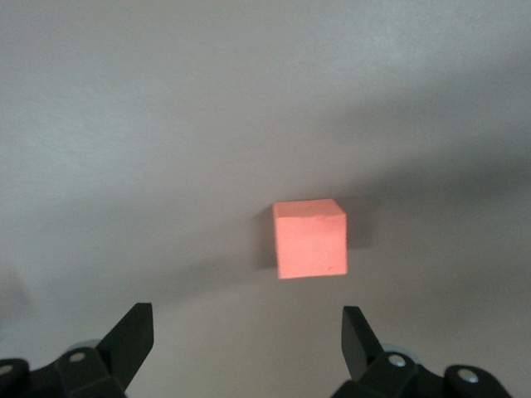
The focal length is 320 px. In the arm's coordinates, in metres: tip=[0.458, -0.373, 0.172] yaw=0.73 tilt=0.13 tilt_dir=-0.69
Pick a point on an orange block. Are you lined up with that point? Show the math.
Orange block: at (309, 240)
Going straight down, the gripper lands at: (254, 223)
Offset right in the image ≈ 0.050 m
Offset up in the image ≈ -0.001 m
Image right, in the arm's axes = (cos(yaw), sin(yaw)) = (cos(0.73), sin(0.73)) = (0.745, 0.667)
Image up, in the arm's axes = (-sin(yaw), cos(yaw)) = (-0.667, 0.745)
Move = offset right × image right + offset up × image up = 0.050 × (0.745, 0.667) + (-0.001) × (-0.667, 0.745) = (0.038, 0.033) m
Goal = tip + move = (0.458, -0.373) + (0.038, 0.033) = (0.496, -0.340) m
Distance to move = √(0.038² + 0.033²) = 0.050 m
Lined up (within 0.02 m)? 0.050 ≥ 0.02, so no
